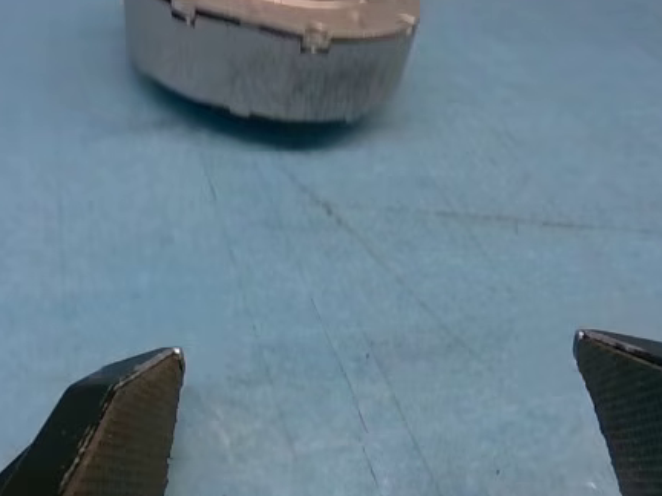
What is the distance between the point at (619, 434) and the point at (532, 94), measured point to point? Report lengths in centimeters.
=> 21.5 centimetres.
What is the distance between the point at (281, 276) and the point at (452, 109), measured point to point? Report lengths in centimeters.
=> 12.7 centimetres.
What is the distance between the point at (609, 114) and the point at (9, 88), measured point to point? Report lengths in centimeters.
=> 24.4 centimetres.
whats closer to the camera the point at (619, 434) or the point at (609, 114)
=> The point at (619, 434).
